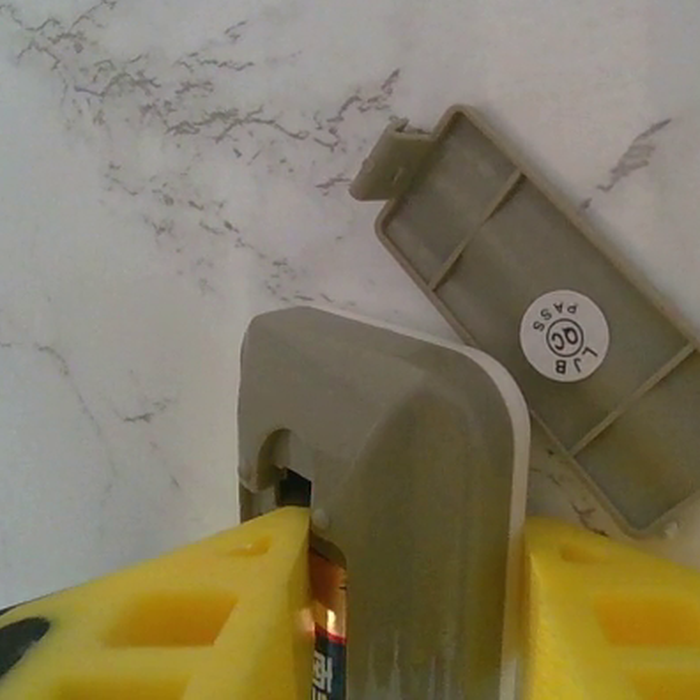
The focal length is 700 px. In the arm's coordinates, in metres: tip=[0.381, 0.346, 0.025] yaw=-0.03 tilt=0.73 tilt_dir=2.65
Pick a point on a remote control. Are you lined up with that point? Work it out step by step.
Remote control: pixel (414, 453)
Going straight down, the gripper lands at: (417, 550)
Error right in the picture: about 0.007 m
Error up in the picture: about 0.018 m
Picture right, in the arm's axes = (cos(yaw), sin(yaw)) = (cos(-0.03), sin(-0.03)) = (1.000, -0.030)
Picture up, in the arm's axes = (-sin(yaw), cos(yaw)) = (0.030, 1.000)
Move = error right * picture right + error up * picture up = 0.007 * (1.000, -0.030) + 0.018 * (0.030, 1.000) = (0.008, 0.018) m
New position = tip + move = (0.381, 0.346) + (0.008, 0.018) = (0.389, 0.364) m
Distance to move = sqrt(0.008^2 + 0.018^2) = 0.01970 m
Lined up (within 0.02 m)? 0.01970 < 0.02, so yes
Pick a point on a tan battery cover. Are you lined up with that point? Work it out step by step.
Tan battery cover: pixel (573, 329)
Going straight down, the gripper lands at: (417, 550)
Error right in the picture: about 0.017 m
Error up in the picture: about 0.032 m
Picture right, in the arm's axes = (cos(yaw), sin(yaw)) = (cos(-0.03), sin(-0.03)) = (1.000, -0.030)
Picture up, in the arm's axes = (-sin(yaw), cos(yaw)) = (0.030, 1.000)
Move = error right * picture right + error up * picture up = 0.017 * (1.000, -0.030) + 0.032 * (0.030, 1.000) = (0.018, 0.031) m
New position = tip + move = (0.381, 0.346) + (0.018, 0.031) = (0.399, 0.377) m
Distance to move = sqrt(0.018^2 + 0.031^2) = 0.036 m
Lined up (within 0.02 m)? 0.036 >= 0.02, so no
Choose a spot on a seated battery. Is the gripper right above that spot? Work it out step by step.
Seated battery: pixel (322, 639)
Going straight down, the gripper lands at: (417, 550)
Error right in the picture: about -0.008 m
Error up in the picture: about -0.010 m
Picture right, in the arm's axes = (cos(yaw), sin(yaw)) = (cos(-0.03), sin(-0.03)) = (1.000, -0.030)
Picture up, in the arm's axes = (-sin(yaw), cos(yaw)) = (0.030, 1.000)
Move = error right * picture right + error up * picture up = -0.008 * (1.000, -0.030) + (-0.010) * (0.030, 1.000) = (-0.008, -0.010) m
New position = tip + move = (0.381, 0.346) + (-0.008, -0.010) = (0.373, 0.336) m
Distance to move = sqrt((-0.008)^2 + (-0.010)^2) = 0.013 m
Lined up (within 0.02 m)? 0.013 < 0.02, so yes
